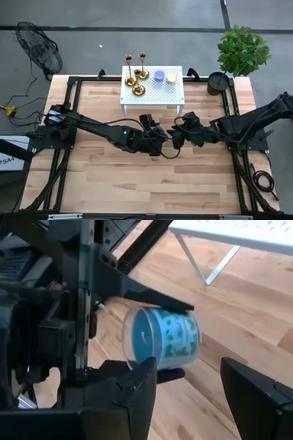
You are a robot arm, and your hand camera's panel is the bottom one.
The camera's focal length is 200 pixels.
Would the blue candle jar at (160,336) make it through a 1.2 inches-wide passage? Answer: no
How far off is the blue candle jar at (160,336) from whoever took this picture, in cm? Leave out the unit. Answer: 13.1
